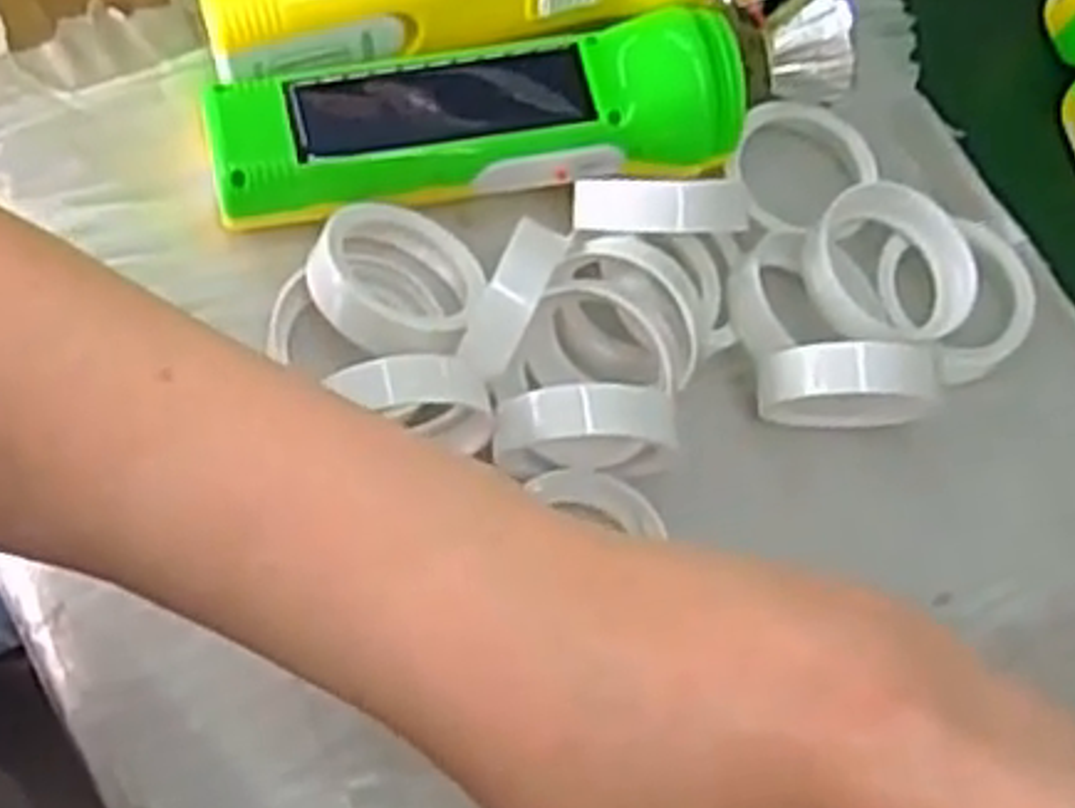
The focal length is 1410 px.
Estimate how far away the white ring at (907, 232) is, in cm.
43.6
